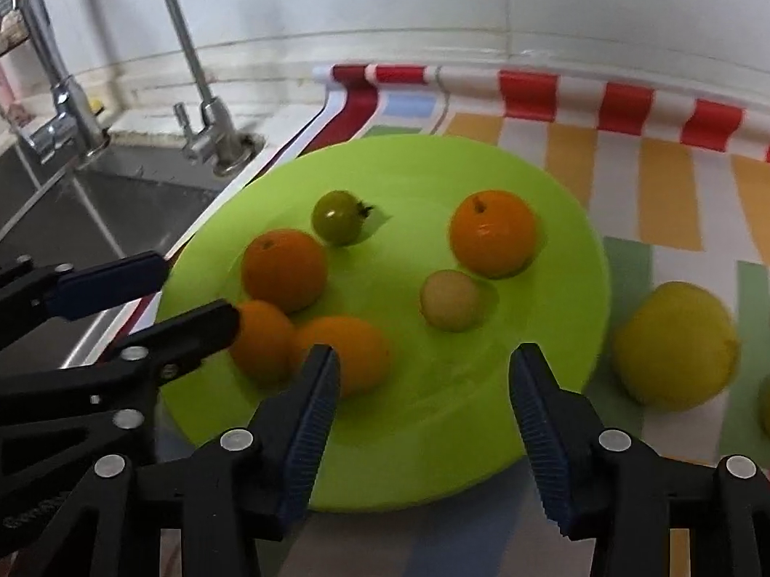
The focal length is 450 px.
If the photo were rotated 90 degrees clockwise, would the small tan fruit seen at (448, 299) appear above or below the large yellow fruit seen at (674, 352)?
above
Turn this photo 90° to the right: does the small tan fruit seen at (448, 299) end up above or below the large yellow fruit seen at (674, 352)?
above
